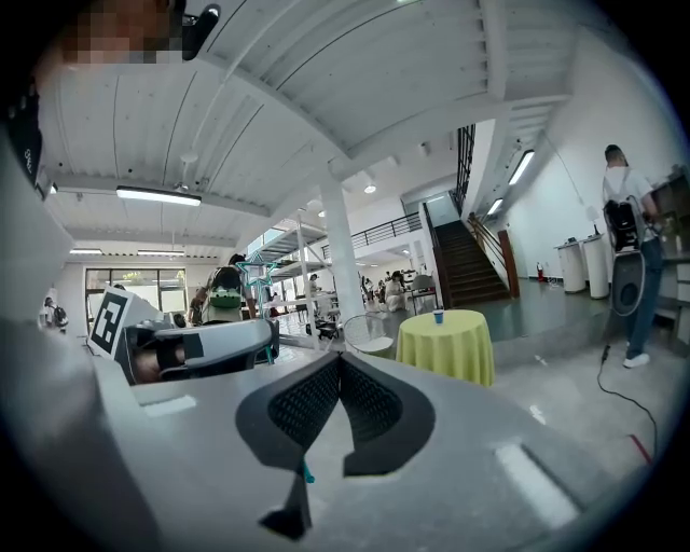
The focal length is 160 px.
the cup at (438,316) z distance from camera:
92 cm
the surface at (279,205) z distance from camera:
263 cm
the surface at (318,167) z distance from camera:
206 cm
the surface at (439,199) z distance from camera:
687 cm
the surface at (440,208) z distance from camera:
680 cm
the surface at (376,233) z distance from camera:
760 cm
